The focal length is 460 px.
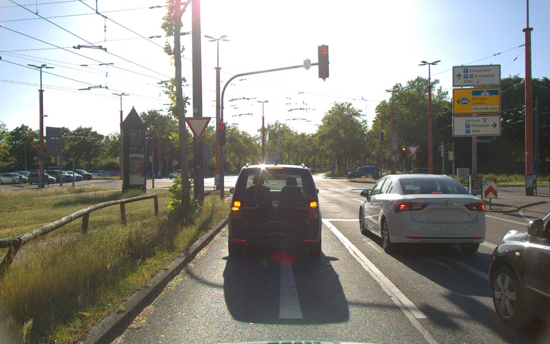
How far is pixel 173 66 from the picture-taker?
12.5 metres

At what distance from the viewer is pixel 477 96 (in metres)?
22.3

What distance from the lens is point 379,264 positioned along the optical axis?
7.71 meters

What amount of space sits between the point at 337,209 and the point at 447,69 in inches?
364

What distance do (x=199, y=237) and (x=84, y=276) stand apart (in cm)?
418

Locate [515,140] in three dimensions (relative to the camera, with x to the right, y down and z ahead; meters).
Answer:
(33.27, -3.85, 65.18)

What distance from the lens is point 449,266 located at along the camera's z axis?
7456 millimetres

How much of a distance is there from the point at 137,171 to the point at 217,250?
22797 mm

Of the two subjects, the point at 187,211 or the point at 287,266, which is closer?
the point at 287,266

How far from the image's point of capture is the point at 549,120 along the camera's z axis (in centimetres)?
6118

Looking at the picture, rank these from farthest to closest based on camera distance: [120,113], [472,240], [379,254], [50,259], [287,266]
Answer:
[120,113] → [379,254] → [472,240] → [287,266] → [50,259]

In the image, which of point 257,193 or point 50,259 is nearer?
point 50,259

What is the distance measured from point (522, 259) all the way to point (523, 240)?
219 mm

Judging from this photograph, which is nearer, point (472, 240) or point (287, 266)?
point (287, 266)

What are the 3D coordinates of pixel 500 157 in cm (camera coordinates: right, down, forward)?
(3207, -161, 6698)

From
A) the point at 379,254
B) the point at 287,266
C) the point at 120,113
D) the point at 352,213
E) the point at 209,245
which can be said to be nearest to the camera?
the point at 287,266

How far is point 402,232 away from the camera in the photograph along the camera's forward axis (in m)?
8.36

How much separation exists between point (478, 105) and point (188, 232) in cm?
1734

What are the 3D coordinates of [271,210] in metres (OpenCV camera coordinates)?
(-0.13, 0.69, 8.04)

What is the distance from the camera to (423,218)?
8.19 meters

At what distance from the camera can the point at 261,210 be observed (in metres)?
7.76

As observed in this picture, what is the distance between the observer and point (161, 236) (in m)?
8.75

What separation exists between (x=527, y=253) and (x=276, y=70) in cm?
1398
